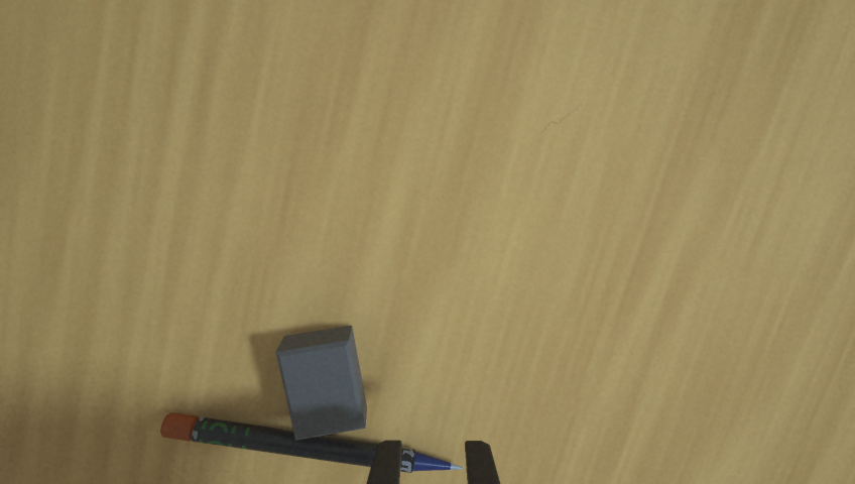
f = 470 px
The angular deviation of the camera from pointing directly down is 13 degrees.
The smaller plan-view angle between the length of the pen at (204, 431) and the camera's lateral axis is 13 degrees.
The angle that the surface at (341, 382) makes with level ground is 0 degrees.
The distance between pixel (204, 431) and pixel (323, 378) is 5 cm.
